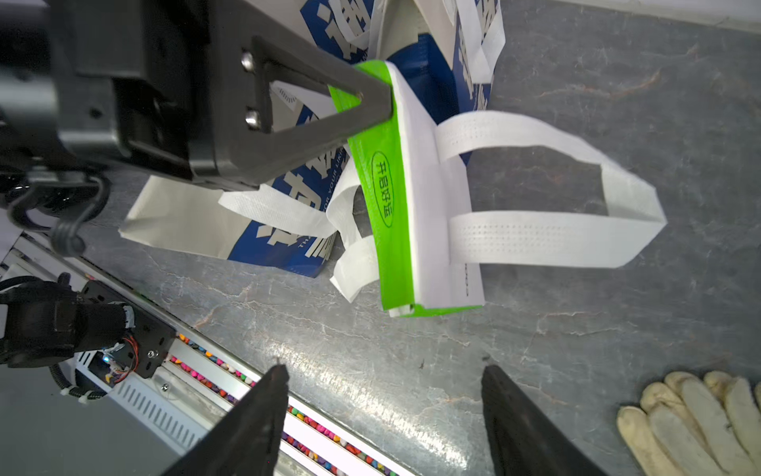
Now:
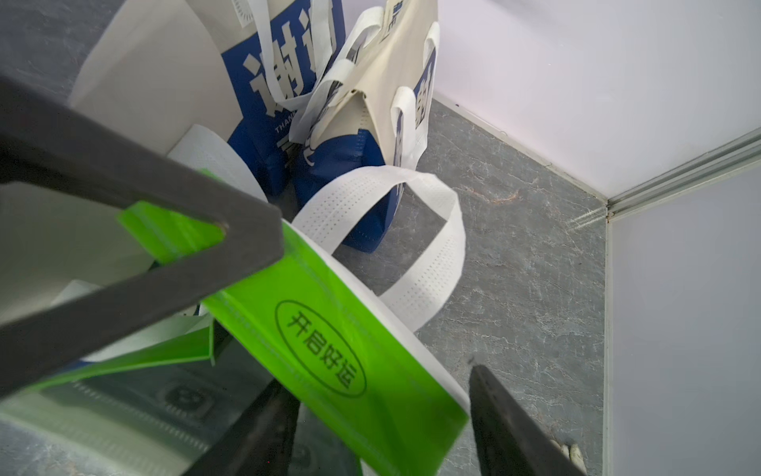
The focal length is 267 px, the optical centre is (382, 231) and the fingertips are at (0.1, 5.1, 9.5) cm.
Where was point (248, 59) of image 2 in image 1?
[320, 9]
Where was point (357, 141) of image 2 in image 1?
[419, 49]
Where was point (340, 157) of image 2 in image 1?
[409, 73]
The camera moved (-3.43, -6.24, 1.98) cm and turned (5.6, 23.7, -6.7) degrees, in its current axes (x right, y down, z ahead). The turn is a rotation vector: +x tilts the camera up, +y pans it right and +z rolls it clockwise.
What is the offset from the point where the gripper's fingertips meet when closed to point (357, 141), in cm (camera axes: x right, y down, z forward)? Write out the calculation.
Same point in image 1: (419, 49)
Lens distortion: small, but non-square pixels can throw off triangulation
Estimated depth: about 25.8 cm
Right of the camera: about -2.4 cm
Down from the camera: about -8.1 cm
Offset = (right, down, depth) - fingertips = (-2.4, -8.1, 25.8) - (0.1, 5.1, 9.5) = (-2.5, -13.2, 16.3) cm
Would closing now pinch that exact spot? no
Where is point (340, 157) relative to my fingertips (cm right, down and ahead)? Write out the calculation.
Same point in image 1: (409, 73)
Lens distortion: small, but non-square pixels can throw off triangulation
Estimated depth: about 27.1 cm
Right of the camera: about -4.2 cm
Down from the camera: about -7.0 cm
Offset = (right, down, depth) - fingertips = (-4.2, -7.0, 27.1) - (0.1, 5.1, 9.5) = (-4.3, -12.1, 17.6) cm
Would closing now pinch that exact spot? no
